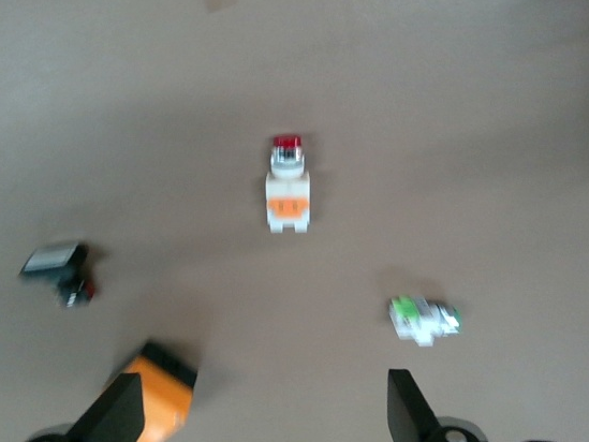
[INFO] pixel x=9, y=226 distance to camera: 15.3 inches.
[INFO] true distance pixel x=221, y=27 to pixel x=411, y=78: 6.1 inches.
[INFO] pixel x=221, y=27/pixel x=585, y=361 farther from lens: Pixel x=585, y=361.
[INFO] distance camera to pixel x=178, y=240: 15.5 inches.
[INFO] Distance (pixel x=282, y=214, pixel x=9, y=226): 10.3 inches.
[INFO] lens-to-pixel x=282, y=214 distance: 14.0 inches.
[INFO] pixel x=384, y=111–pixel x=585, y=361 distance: 14.5 inches.
